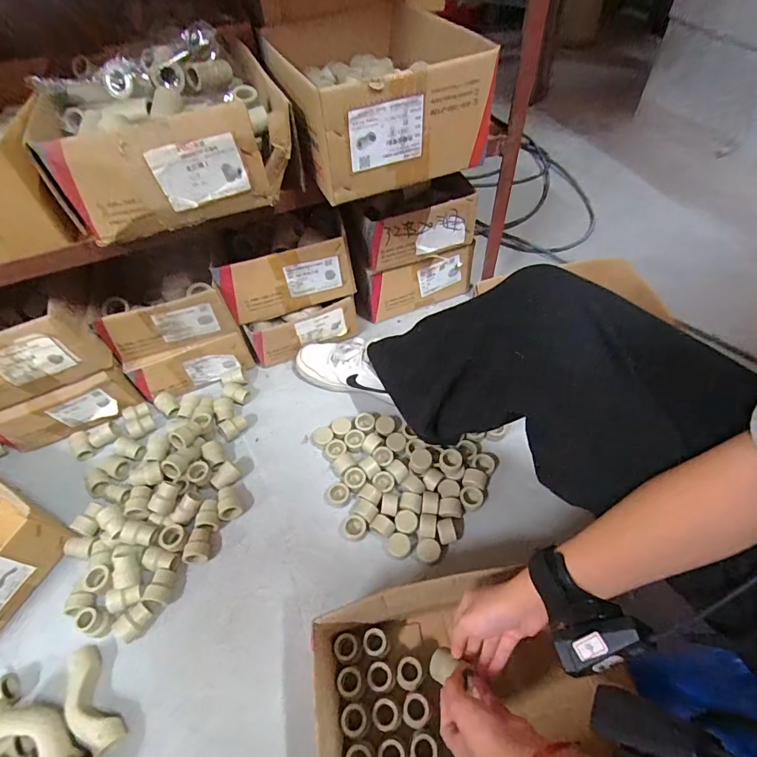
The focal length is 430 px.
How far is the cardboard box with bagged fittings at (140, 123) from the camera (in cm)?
52.7
